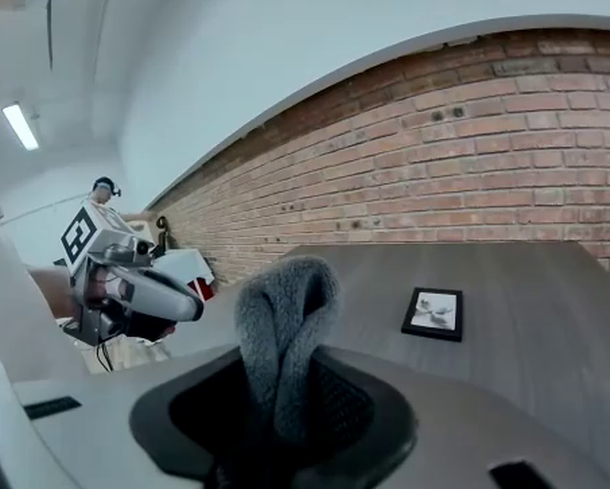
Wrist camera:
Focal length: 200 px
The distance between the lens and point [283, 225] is 46 in.
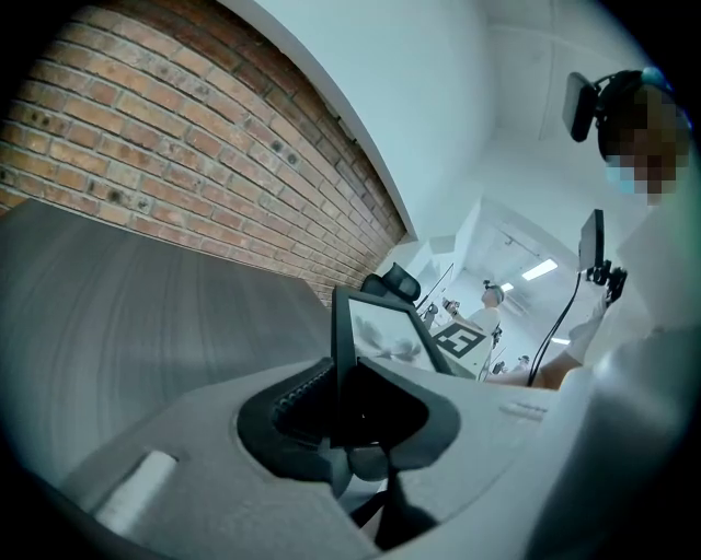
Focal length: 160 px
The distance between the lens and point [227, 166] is 15 in.
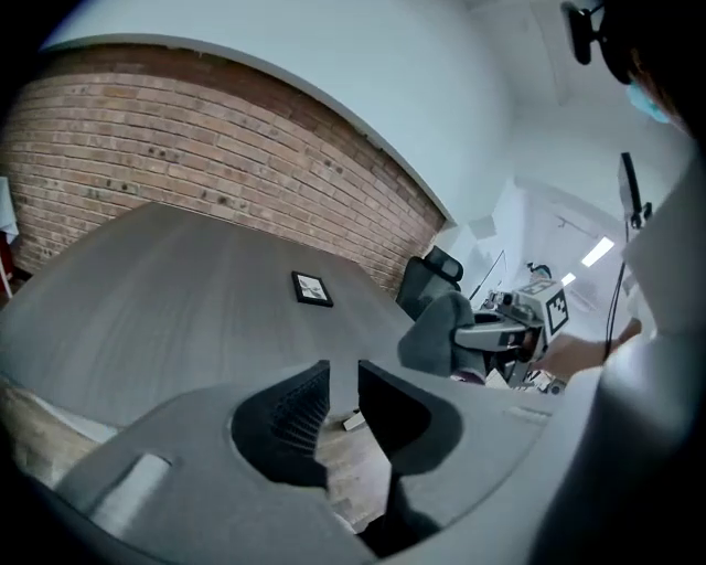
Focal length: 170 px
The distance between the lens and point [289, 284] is 20 in.
